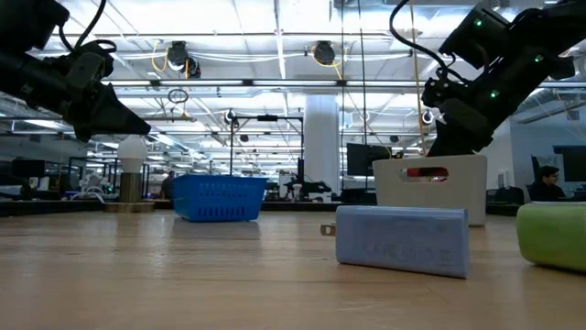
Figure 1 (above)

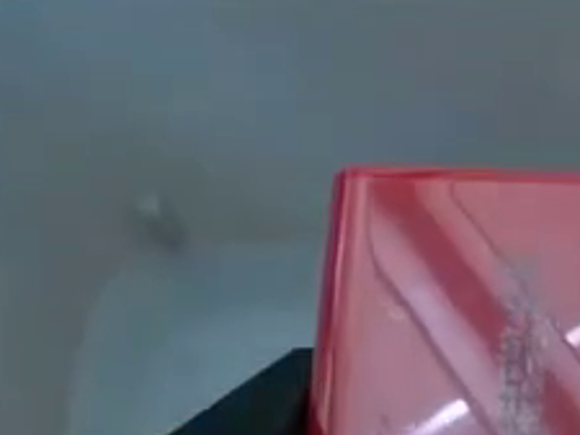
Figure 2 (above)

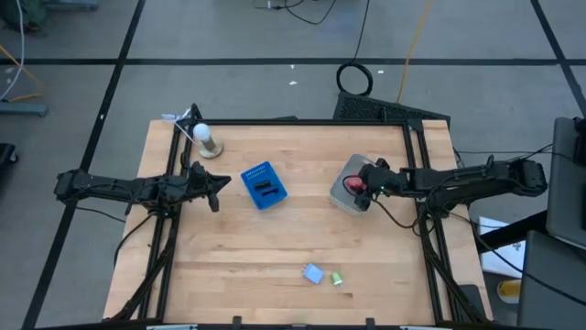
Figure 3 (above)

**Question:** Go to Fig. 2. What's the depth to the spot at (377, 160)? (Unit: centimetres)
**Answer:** 15.4 centimetres

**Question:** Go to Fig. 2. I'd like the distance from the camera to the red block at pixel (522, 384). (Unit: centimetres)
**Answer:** 7.8 centimetres

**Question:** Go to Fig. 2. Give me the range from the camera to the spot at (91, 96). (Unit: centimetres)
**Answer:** 14.7 centimetres

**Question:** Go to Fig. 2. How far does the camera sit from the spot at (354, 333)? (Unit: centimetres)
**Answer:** 8.3 centimetres

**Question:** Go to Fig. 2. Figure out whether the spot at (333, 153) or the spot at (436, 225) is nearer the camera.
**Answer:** The spot at (436, 225)

